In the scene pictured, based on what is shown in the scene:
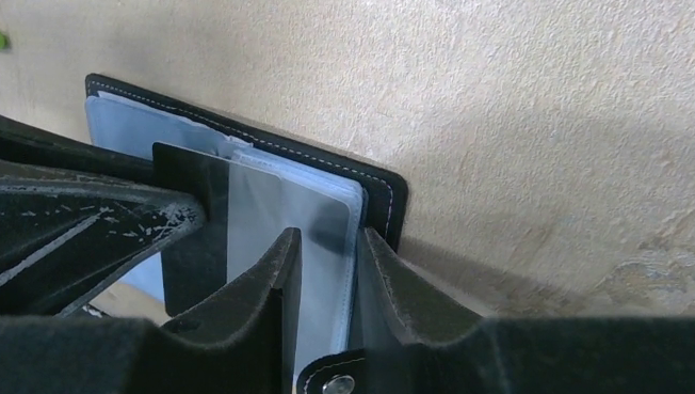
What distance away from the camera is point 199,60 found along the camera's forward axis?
168 mm

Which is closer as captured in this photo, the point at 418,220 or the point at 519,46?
the point at 519,46

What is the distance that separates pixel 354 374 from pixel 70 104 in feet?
0.63

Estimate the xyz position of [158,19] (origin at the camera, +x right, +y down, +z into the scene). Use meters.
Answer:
(-0.072, -0.067, 0.172)

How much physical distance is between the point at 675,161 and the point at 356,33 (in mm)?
85

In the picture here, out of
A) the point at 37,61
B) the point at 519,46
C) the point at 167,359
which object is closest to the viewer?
the point at 167,359

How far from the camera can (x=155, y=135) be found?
186 mm

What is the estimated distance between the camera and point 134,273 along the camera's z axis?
0.781ft

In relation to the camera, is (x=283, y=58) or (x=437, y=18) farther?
(x=283, y=58)

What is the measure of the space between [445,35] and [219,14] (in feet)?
0.27

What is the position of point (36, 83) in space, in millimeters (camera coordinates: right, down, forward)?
(-163, -59, 235)

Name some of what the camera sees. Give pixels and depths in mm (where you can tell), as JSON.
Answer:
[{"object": "dark card", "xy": [192, 247]}, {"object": "sleeve pages", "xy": [321, 198], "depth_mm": 151}]

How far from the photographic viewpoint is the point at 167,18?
0.555 feet

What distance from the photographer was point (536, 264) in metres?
0.13

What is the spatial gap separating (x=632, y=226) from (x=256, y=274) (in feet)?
0.29

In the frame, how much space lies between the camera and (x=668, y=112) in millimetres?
101

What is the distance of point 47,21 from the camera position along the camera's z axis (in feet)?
0.69

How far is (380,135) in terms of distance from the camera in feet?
0.46
